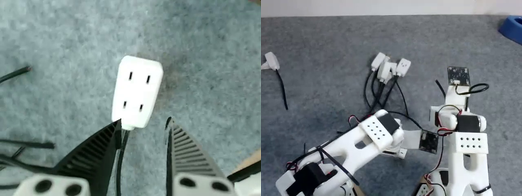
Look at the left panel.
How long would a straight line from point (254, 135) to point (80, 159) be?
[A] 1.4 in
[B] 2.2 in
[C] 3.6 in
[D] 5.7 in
[D] 5.7 in
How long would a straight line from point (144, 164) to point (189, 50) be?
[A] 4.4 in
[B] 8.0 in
[A] 4.4 in
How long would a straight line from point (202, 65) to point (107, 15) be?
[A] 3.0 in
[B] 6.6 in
[A] 3.0 in
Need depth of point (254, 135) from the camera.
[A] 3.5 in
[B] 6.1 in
[B] 6.1 in
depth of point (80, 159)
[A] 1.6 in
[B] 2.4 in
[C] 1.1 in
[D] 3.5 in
[D] 3.5 in
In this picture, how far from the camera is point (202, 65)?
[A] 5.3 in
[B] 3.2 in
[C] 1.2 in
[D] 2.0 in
[A] 5.3 in
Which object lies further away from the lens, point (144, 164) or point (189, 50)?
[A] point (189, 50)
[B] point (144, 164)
[B] point (144, 164)
